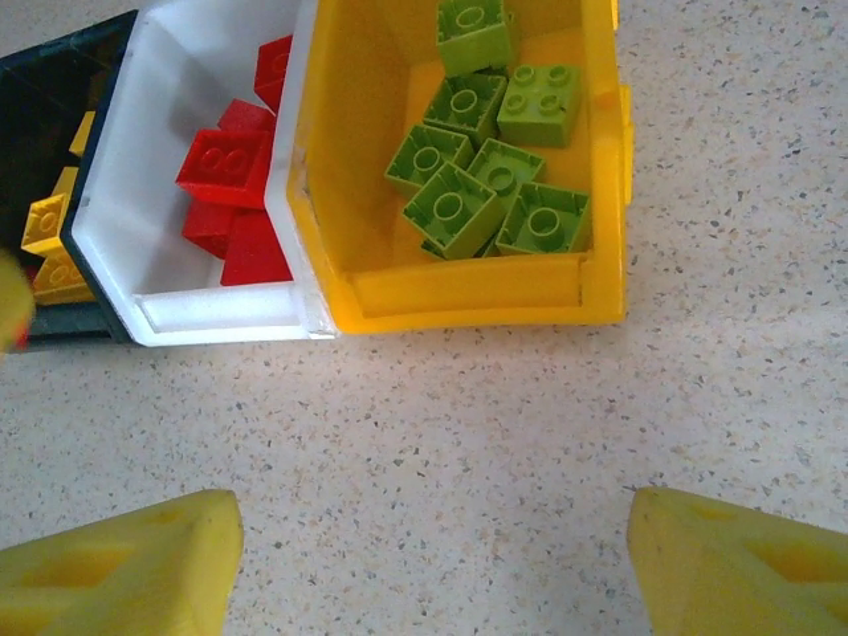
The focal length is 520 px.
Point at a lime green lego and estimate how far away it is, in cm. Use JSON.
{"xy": [428, 146], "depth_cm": 25.5}
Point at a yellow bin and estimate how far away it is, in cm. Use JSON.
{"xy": [375, 73], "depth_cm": 25.6}
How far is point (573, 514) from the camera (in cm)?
20.0
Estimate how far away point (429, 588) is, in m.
0.211
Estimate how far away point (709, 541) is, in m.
0.069
